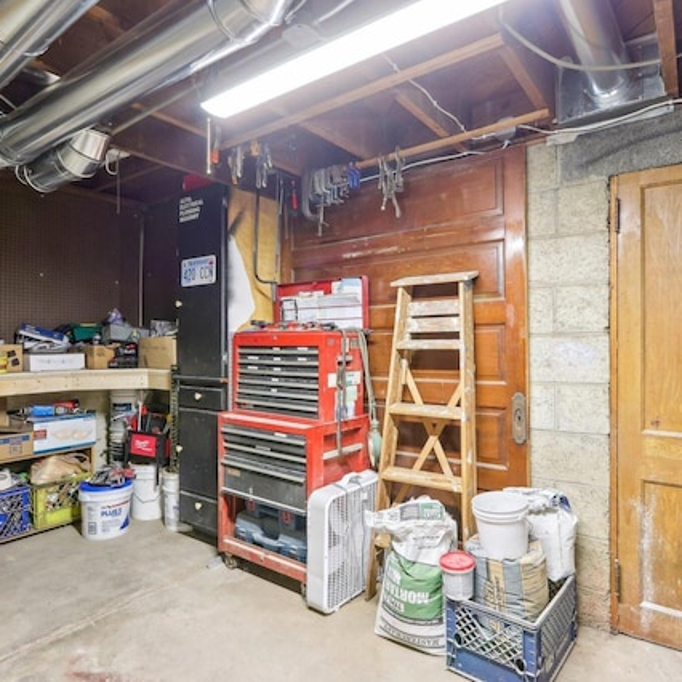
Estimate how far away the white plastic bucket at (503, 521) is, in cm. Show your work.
Edge pixels: (500, 490), (500, 560)
True span ≈ 28.4 cm
Apparent span = 560 − 490 = 70 px
Focal length ≈ 500 px
Depth = focal length × true span / apparent span = 500 × 28.4 / 70 = 202.9 cm
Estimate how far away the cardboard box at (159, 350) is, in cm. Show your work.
Edge pixels: (138, 352), (176, 352)
True span ≈ 28.5 cm
Apparent span = 176 − 138 = 38 px
Depth = focal length × true span / apparent span = 500 × 28.5 / 38 = 375.0 cm
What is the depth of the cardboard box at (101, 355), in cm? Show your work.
Edge pixels: (84, 356), (115, 356)
True span ≈ 22.5 cm
Apparent span = 115 − 84 = 31 px
Depth = focal length × true span / apparent span = 500 × 22.5 / 31 = 362.9 cm
